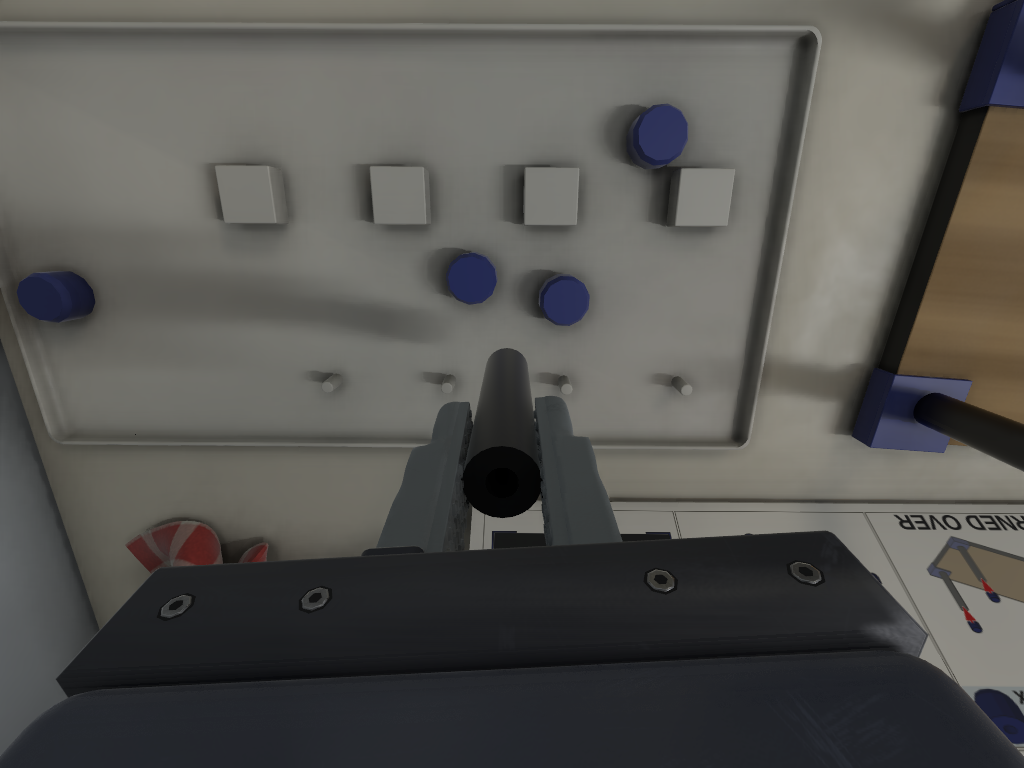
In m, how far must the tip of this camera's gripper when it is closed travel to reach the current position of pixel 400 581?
0.096

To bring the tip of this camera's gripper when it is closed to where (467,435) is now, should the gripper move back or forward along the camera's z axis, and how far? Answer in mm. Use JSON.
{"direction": "back", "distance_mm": 22}

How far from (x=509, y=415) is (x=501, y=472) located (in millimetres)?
18

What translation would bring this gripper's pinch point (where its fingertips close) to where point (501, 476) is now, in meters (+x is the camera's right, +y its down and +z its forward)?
(0.000, 0.014, -0.024)

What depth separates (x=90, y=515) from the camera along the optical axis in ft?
1.130

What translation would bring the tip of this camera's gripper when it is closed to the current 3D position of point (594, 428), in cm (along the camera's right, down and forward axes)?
(5.9, 1.6, 15.3)

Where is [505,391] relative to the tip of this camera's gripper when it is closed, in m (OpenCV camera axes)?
(0.000, -0.011, 0.005)

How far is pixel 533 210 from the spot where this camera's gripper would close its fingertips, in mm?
147

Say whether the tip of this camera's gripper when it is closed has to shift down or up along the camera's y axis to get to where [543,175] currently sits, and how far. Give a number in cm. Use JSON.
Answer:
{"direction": "up", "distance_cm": 12.8}

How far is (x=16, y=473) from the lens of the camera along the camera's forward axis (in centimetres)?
31.9

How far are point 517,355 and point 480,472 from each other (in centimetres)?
11.0

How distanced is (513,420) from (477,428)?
1.2 cm

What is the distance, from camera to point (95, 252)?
0.282 metres

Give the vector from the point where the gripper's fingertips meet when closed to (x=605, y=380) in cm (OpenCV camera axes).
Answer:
(6.5, -1.6, 14.2)

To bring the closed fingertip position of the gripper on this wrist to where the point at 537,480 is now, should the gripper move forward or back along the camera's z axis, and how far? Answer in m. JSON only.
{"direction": "back", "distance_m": 0.037}

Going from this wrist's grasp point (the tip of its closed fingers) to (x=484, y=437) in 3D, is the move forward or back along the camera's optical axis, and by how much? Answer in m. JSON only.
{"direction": "back", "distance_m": 0.032}

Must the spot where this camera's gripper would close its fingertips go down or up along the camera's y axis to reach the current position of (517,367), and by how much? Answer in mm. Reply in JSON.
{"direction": "up", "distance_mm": 22}

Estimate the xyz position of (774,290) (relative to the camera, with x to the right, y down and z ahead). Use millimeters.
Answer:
(157, -56, 277)

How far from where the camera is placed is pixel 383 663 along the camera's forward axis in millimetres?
58

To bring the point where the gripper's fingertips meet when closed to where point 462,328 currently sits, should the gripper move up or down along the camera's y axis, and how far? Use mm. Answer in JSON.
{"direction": "up", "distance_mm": 50}
